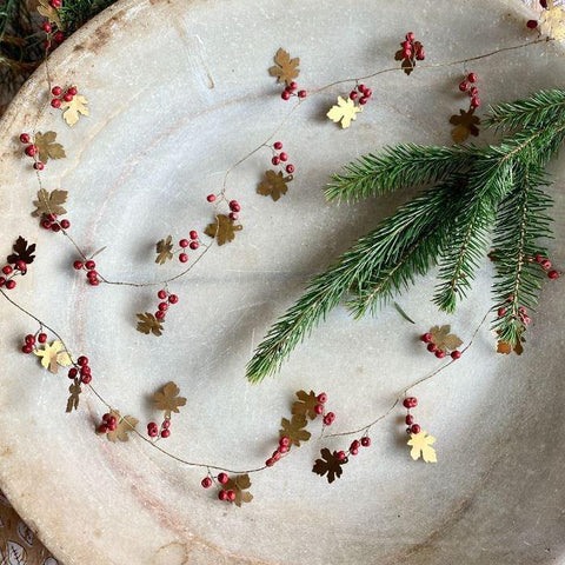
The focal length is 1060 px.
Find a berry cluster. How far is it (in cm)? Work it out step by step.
Position in the image: (438, 350)
Edge pixels: (420, 337), (459, 358)
Span in the image = √((459 − 420)² + (358 − 337)²) = 44 px
True span ≈ 3.8 cm
Depth = focal length × true span / span in the image = 1060 × 3.8 / 44 = 91.5 cm
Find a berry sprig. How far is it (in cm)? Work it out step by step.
Position in the image: (410, 53)
Edge pixels: (406, 73), (413, 33)
Span in the image = √((413 − 406)² + (73 − 33)²) = 41 px
True span ≈ 3.4 cm
Depth = focal length × true span / span in the image = 1060 × 3.4 / 41 = 87.9 cm
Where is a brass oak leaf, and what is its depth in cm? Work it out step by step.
Position in the image: (168, 399)
Edge pixels: (167, 418), (171, 381)
Span in the image = √((171 − 167)² + (418 − 381)²) = 37 px
True span ≈ 3.2 cm
Depth = focal length × true span / span in the image = 1060 × 3.2 / 37 = 91.7 cm
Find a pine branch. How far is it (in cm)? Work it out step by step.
Position in the image: (519, 252)
Edge pixels: (510, 341), (531, 165)
Span in the image = √((531 − 510)² + (341 − 165)²) = 177 px
True span ≈ 14.4 cm
Depth = focal length × true span / span in the image = 1060 × 14.4 / 177 = 86.2 cm
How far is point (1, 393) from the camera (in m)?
0.893
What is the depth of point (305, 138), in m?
0.920
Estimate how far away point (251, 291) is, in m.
0.927
